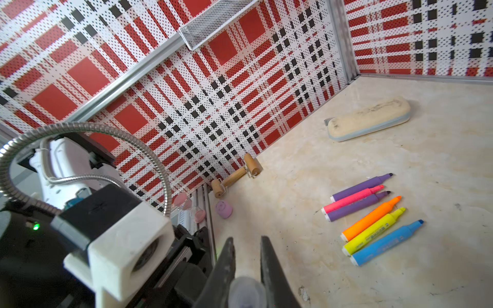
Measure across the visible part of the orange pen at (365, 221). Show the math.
Real size: about 12.4 cm
Edges: (342, 239), (401, 196)
Apparent size = sqrt((401 - 342)^2 + (239 - 196)^2) = 73 px
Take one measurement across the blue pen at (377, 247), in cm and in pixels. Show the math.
Real size: about 12.3 cm
Edges: (352, 262), (423, 221)
Apparent size = sqrt((423 - 352)^2 + (262 - 221)^2) = 82 px
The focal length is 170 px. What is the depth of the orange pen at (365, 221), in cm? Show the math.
Distance from the camera = focal length * real size / apparent size = 170 * 12.4 / 73 = 28.9 cm
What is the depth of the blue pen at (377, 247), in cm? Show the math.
Distance from the camera = focal length * real size / apparent size = 170 * 12.3 / 82 = 25.5 cm
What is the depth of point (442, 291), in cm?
21.7
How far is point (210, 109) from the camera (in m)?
0.611
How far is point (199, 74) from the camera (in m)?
0.557
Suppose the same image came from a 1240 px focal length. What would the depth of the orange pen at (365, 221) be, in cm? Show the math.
Distance from the camera = focal length * real size / apparent size = 1240 * 12.4 / 73 = 210.6 cm
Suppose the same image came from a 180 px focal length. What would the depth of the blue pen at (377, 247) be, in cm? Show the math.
Distance from the camera = focal length * real size / apparent size = 180 * 12.3 / 82 = 27.0 cm
